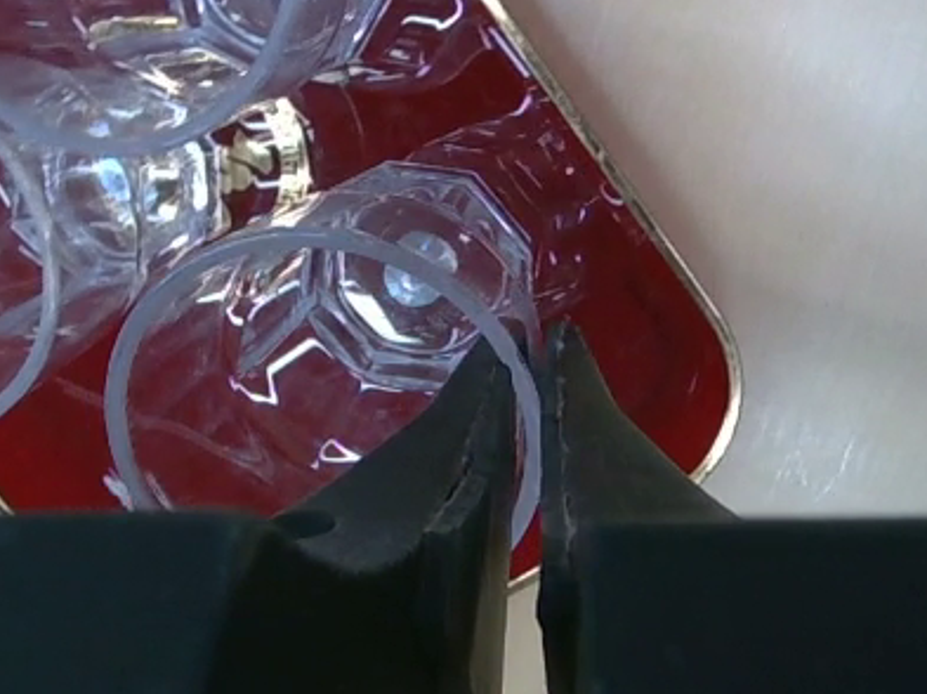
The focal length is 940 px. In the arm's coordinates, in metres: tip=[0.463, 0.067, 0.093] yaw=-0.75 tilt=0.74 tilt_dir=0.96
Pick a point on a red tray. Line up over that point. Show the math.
Red tray: at (659, 338)
Where the gripper would land: (573, 283)
Error right in the image ≈ 0.018 m
Error up in the image ≈ -0.012 m
Image right, in the arm's axes = (cos(yaw), sin(yaw)) = (cos(-0.75), sin(-0.75)) = (0.732, -0.682)
Image up, in the arm's axes = (-sin(yaw), cos(yaw)) = (0.682, 0.732)
Move = error right × image right + error up × image up = 0.018 × (0.732, -0.682) + (-0.012) × (0.682, 0.732) = (0.005, -0.021) m
New position = tip + move = (0.463, 0.067) + (0.005, -0.021) = (0.468, 0.046) m
Length of the move = √(0.005² + (-0.021)²) = 0.022 m
Lined up to begin with (within 0.02 m)? 0.022 ≥ 0.02, so no
